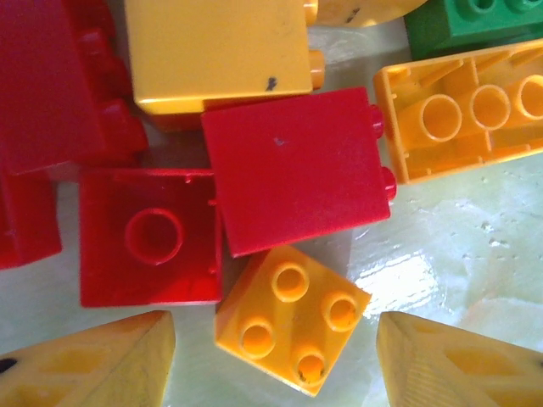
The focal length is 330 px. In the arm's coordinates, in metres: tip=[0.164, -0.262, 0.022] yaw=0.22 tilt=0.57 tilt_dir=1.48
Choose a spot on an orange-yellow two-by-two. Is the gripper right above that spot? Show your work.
Orange-yellow two-by-two: pixel (288, 319)
Going straight down, the gripper lands at: (275, 307)
Error right in the picture ≈ 0.001 m
Error up in the picture ≈ 0.000 m
Picture right, in the arm's axes = (cos(yaw), sin(yaw)) = (cos(0.22), sin(0.22)) = (0.976, 0.218)
Picture up, in the arm's axes = (-sin(yaw), cos(yaw)) = (-0.218, 0.976)
Move = error right * picture right + error up * picture up = 0.001 * (0.976, 0.218) + 0.000 * (-0.218, 0.976) = (0.001, 0.000) m
Target = tip + move = (0.164, -0.262) + (0.001, 0.000) = (0.165, -0.262) m
Length of the move = sqrt(0.001^2 + 0.000^2) = 0.001 m
Lined up (within 0.02 m)? 0.001 < 0.02, so yes
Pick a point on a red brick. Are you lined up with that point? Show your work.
Red brick: pixel (149, 237)
Going straight down, the gripper lands at: (275, 307)
Error right in the picture ≈ -0.033 m
Error up in the picture ≈ 0.021 m
Picture right, in the arm's axes = (cos(yaw), sin(yaw)) = (cos(0.22), sin(0.22)) = (0.976, 0.218)
Picture up, in the arm's axes = (-sin(yaw), cos(yaw)) = (-0.218, 0.976)
Move = error right * picture right + error up * picture up = -0.033 * (0.976, 0.218) + 0.021 * (-0.218, 0.976) = (-0.037, 0.013) m
Target = tip + move = (0.164, -0.262) + (-0.037, 0.013) = (0.127, -0.249) m
Length of the move = sqrt((-0.037)^2 + 0.013^2) = 0.039 m
Lined up (within 0.02 m)? 0.039 >= 0.02, so no
